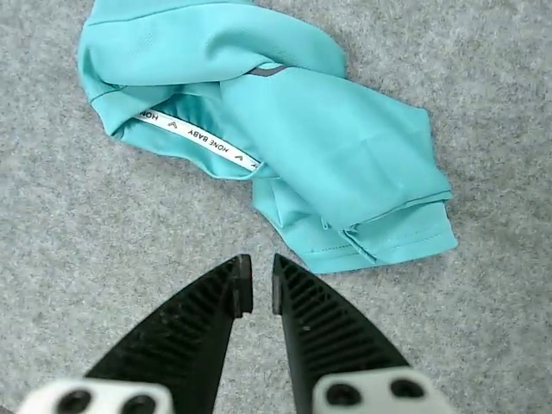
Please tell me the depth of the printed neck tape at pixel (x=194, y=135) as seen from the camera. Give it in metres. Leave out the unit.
0.254
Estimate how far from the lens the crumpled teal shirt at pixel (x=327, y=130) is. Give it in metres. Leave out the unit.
0.210
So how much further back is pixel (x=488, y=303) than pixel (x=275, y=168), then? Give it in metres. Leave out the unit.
0.053
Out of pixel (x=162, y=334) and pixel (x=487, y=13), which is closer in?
pixel (x=162, y=334)
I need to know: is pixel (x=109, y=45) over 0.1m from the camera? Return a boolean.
True
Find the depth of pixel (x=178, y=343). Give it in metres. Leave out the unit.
0.092
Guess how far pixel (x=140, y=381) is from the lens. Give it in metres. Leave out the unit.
0.080
